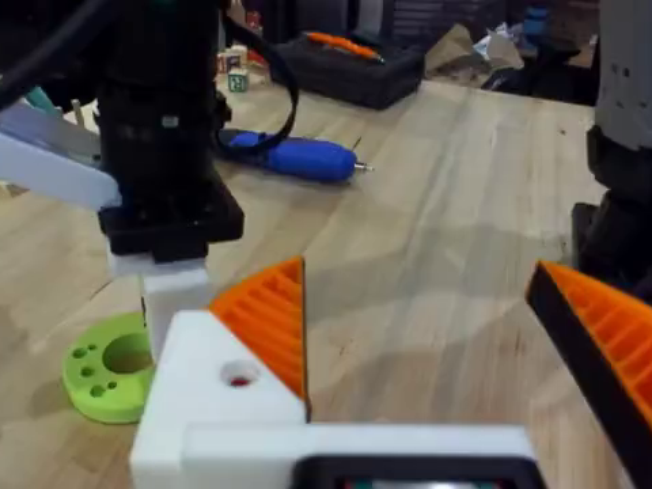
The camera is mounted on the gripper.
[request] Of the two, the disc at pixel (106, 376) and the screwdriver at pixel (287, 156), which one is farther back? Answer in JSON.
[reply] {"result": "screwdriver"}
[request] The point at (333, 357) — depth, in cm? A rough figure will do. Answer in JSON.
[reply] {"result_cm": 37}
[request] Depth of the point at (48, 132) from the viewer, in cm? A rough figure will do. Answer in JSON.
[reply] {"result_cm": 23}
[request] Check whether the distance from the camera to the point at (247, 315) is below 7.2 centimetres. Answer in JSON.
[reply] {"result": false}
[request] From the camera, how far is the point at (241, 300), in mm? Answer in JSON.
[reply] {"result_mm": 165}
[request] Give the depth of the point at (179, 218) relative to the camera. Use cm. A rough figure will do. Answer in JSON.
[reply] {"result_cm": 24}
